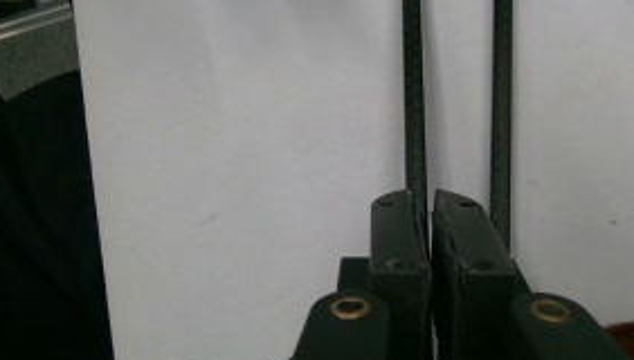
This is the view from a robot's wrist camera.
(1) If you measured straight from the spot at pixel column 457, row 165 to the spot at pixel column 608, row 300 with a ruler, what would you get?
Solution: I'd say 50 millimetres.
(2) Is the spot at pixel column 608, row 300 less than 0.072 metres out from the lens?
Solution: no
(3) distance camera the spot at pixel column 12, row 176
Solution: The camera is 249 millimetres from the spot at pixel column 12, row 176.
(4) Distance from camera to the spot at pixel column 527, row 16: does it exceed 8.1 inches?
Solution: no
